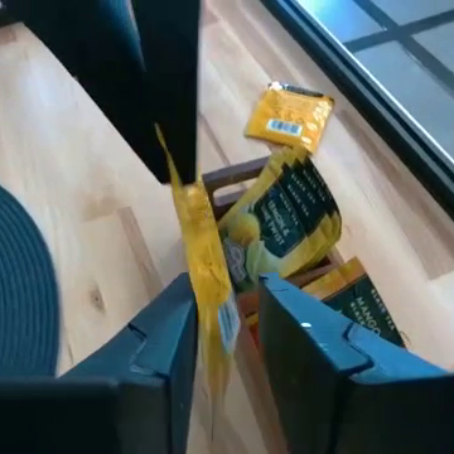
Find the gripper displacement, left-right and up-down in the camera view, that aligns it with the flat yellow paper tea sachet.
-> 8 mm left / 9 mm up
